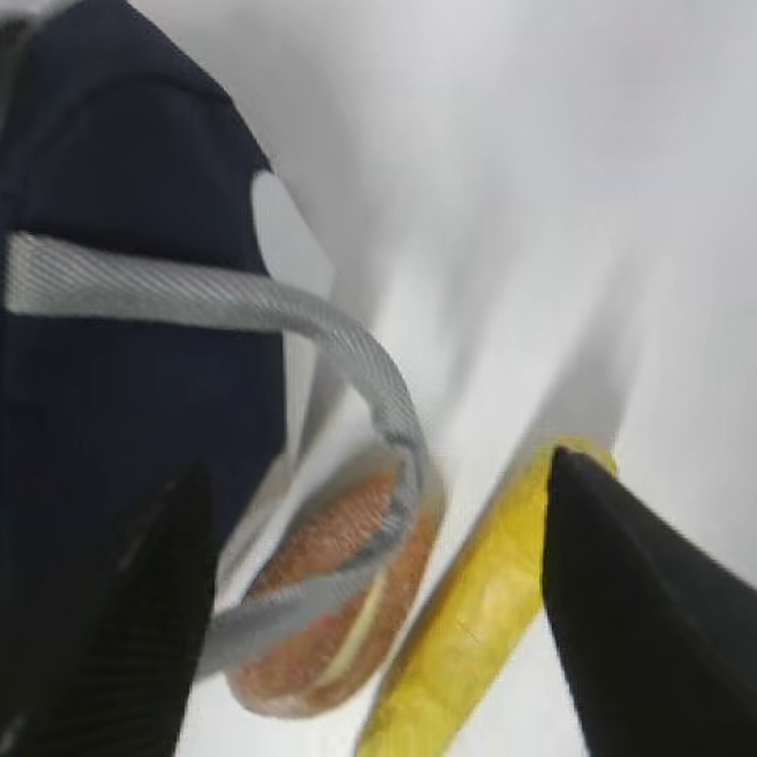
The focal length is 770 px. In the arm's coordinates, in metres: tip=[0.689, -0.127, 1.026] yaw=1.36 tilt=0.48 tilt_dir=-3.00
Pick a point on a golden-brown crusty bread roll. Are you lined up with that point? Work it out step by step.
Golden-brown crusty bread roll: at (320, 666)
Going straight down, the gripper lands at: (459, 416)
Gap right in the image ≈ -0.054 m
Gap up in the image ≈ -0.096 m
Image right, in the arm's axes = (cos(yaw), sin(yaw)) = (cos(1.36), sin(1.36)) = (0.209, 0.978)
Image up, in the arm's axes = (-sin(yaw), cos(yaw)) = (-0.978, 0.209)
Move = gap right · image right + gap up · image up = -0.054 · (0.209, 0.978) + (-0.096) · (-0.978, 0.209) = (0.083, -0.073) m
Target = tip + move = (0.689, -0.127) + (0.083, -0.073) = (0.772, -0.200) m
Length of the move = √(0.083² + (-0.073)²) = 0.111 m
Lined up (within 0.02 m)? 0.111 ≥ 0.02, so no
